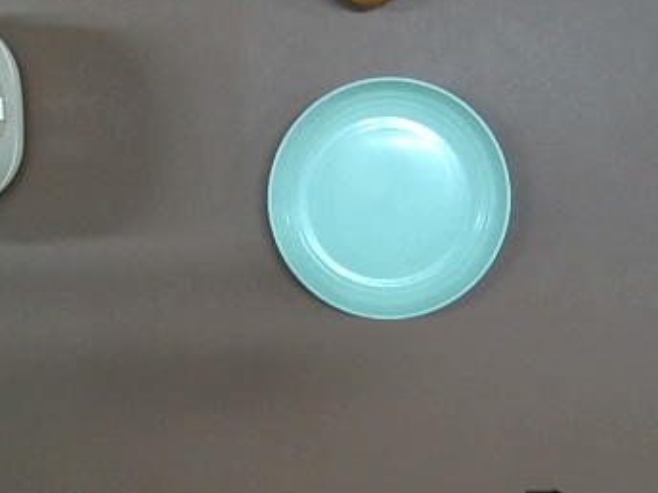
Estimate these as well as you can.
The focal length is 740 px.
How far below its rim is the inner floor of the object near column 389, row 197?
about 0.014 metres
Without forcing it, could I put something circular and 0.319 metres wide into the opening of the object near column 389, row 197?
nope
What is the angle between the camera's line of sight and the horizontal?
about 82°
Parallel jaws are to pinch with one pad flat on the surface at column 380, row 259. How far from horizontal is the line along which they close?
about 89°
